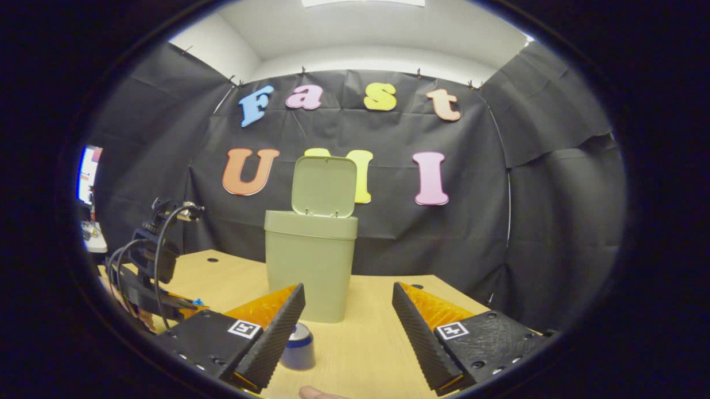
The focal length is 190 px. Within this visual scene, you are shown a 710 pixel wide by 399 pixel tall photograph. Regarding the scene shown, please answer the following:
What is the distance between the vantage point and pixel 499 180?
758mm

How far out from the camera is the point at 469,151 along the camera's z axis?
2.647ft

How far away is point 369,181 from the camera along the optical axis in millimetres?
889

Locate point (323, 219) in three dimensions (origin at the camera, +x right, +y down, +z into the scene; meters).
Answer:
(-0.062, 0.045, 0.352)

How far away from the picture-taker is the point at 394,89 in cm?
93.3

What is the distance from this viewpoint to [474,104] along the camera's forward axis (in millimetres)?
826

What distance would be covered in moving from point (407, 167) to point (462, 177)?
0.966 ft

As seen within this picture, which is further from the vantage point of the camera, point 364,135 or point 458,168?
point 364,135

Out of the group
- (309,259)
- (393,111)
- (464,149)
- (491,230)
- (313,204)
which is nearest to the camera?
(309,259)

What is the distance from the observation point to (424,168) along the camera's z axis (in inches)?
33.16

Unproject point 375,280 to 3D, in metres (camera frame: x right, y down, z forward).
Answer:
(0.089, 0.400, 0.721)

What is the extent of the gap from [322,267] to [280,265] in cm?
9.3

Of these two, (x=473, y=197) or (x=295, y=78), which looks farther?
(x=295, y=78)

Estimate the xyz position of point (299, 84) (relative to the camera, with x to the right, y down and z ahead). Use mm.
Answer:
(-384, -924, 997)

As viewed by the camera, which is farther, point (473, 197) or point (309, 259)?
point (473, 197)

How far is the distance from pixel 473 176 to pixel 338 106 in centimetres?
87.2

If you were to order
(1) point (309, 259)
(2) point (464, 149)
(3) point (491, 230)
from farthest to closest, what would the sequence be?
(2) point (464, 149)
(3) point (491, 230)
(1) point (309, 259)

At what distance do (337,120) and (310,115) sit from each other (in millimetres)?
174

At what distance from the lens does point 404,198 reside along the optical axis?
33.14 inches

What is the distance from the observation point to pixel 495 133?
2.590ft

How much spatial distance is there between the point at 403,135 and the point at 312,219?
2.572ft

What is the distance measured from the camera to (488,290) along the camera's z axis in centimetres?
69.7

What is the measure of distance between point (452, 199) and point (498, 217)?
30.8cm
